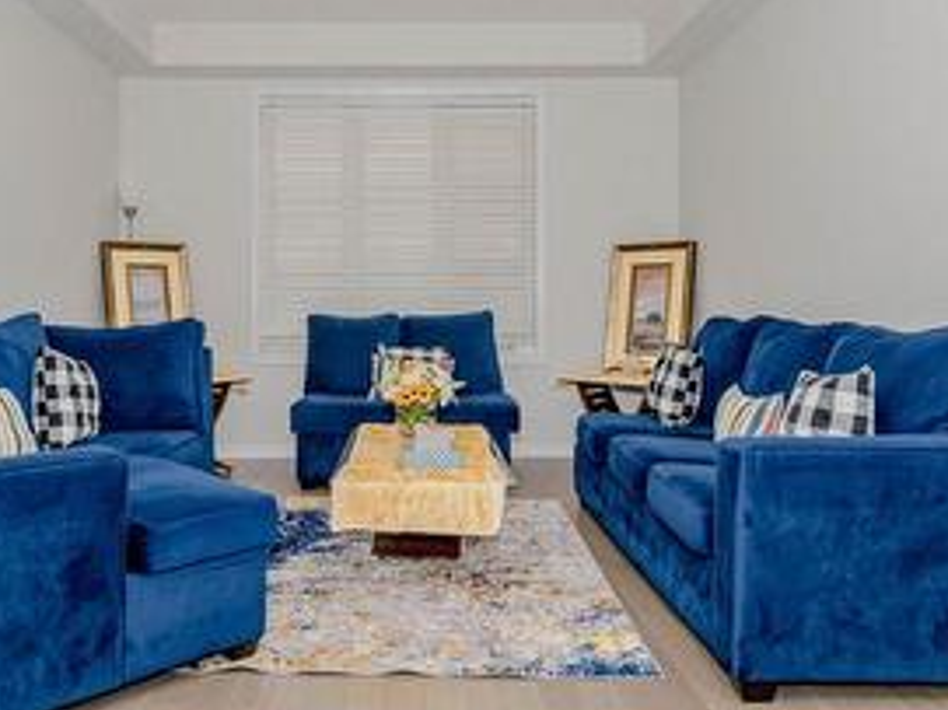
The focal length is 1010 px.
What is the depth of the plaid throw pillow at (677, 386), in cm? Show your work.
Endpoints: (675, 346), (675, 427)
True size: about 39.8 cm
Size in the image = 427 - 346 = 81 px
Depth = focal length * true size / size in the image = 1010 * 39.8 / 81 = 496.3 cm
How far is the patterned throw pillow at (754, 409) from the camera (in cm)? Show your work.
Endpoints: (715, 412), (785, 412)
True size: about 26.2 cm
Size in the image = 785 - 715 = 70 px
Depth = focal length * true size / size in the image = 1010 * 26.2 / 70 = 378.0 cm
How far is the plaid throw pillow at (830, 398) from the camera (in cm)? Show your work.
Endpoints: (786, 402), (874, 402)
True size: about 28.4 cm
Size in the image = 874 - 786 = 88 px
Depth = focal length * true size / size in the image = 1010 * 28.4 / 88 = 326.0 cm
